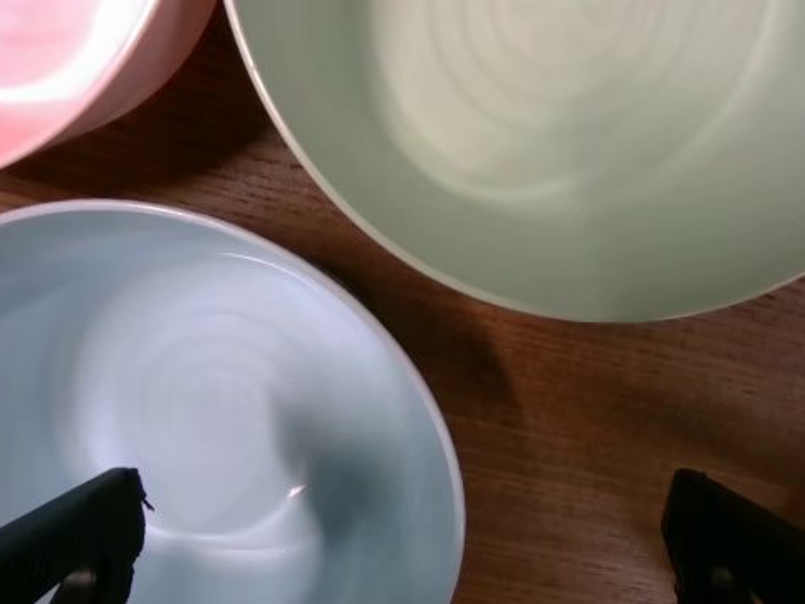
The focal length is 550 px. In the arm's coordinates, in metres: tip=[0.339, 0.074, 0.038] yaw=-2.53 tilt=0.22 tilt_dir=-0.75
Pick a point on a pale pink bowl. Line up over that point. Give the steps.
Pale pink bowl: pixel (0, 74)
Where the gripper would land: (407, 441)
Offset right in the image ≈ -0.097 m
Offset up in the image ≈ 0.076 m
Image right, in the arm's axes = (cos(yaw), sin(yaw)) = (cos(-2.53), sin(-2.53)) = (-0.819, -0.574)
Image up, in the arm's axes = (-sin(yaw), cos(yaw)) = (0.574, -0.819)
Move = offset right * image right + offset up * image up = -0.097 * (-0.819, -0.574) + 0.076 * (0.574, -0.819) = (0.123, -0.007) m
New position = tip + move = (0.339, 0.074) + (0.123, -0.007) = (0.462, 0.067) m
Distance to move = sqrt(0.123^2 + (-0.007)^2) = 0.123 m
Lined up before the move (within 0.02 m)? 0.123 >= 0.02, so no
